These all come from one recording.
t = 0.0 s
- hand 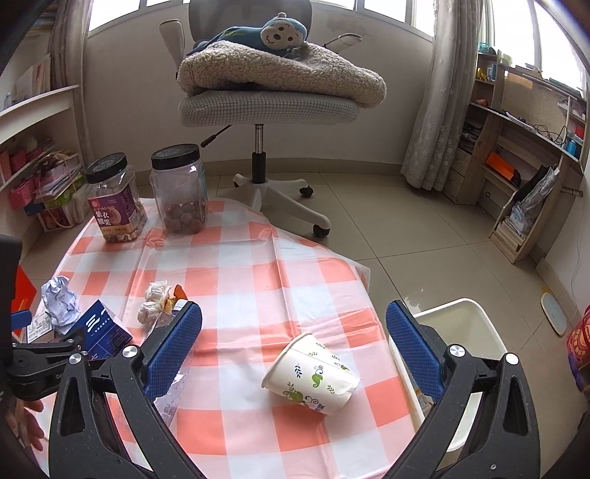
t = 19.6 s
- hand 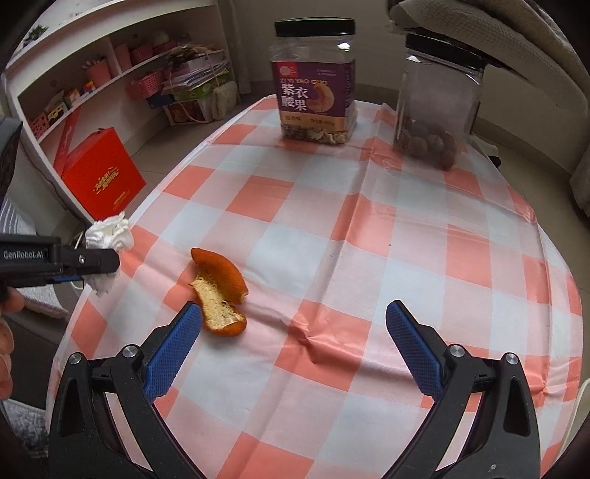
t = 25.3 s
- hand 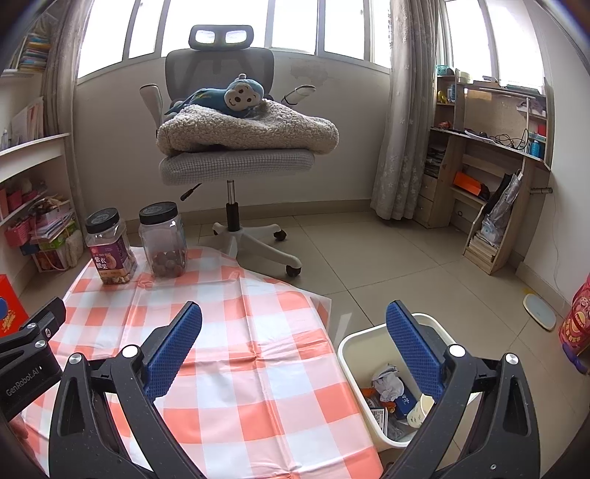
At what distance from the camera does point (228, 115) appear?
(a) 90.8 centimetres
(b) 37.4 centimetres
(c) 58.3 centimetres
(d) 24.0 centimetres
(c) 58.3 centimetres
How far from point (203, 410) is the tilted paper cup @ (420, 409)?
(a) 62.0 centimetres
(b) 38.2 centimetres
(b) 38.2 centimetres
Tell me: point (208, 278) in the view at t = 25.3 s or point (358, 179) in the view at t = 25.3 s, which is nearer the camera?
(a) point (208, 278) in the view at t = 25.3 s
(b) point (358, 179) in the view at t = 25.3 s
(a) point (208, 278) in the view at t = 25.3 s
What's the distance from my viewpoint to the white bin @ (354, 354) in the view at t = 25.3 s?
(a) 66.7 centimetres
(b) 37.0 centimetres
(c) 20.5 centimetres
(b) 37.0 centimetres
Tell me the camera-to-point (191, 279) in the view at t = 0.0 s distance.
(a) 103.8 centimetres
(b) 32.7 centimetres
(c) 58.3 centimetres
(b) 32.7 centimetres
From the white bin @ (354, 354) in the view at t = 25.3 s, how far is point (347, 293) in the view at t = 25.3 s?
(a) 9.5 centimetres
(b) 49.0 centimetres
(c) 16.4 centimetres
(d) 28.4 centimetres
(b) 49.0 centimetres
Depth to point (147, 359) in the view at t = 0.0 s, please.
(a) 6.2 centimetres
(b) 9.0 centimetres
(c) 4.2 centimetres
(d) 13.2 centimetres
(a) 6.2 centimetres
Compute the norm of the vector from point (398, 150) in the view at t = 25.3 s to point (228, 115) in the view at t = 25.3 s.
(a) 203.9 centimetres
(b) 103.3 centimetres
(b) 103.3 centimetres
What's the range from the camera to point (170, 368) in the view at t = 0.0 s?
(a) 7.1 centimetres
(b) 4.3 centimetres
(a) 7.1 centimetres
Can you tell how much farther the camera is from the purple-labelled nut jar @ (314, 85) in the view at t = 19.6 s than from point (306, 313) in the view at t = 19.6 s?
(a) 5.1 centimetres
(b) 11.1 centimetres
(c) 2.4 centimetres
(a) 5.1 centimetres
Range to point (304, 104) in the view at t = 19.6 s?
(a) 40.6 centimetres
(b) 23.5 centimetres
(b) 23.5 centimetres
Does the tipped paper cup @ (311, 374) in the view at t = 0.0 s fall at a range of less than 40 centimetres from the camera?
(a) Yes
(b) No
(a) Yes
